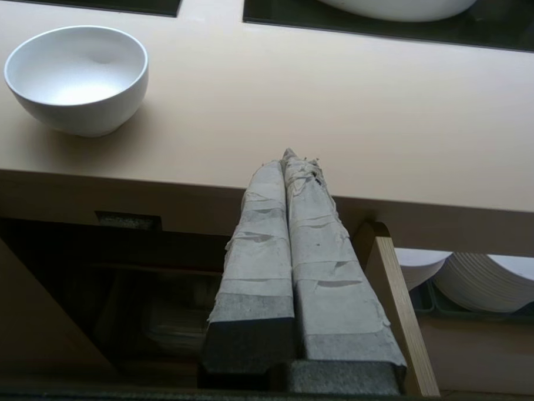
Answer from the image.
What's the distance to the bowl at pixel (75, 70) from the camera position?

14.3 inches

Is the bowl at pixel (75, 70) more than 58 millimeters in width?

yep

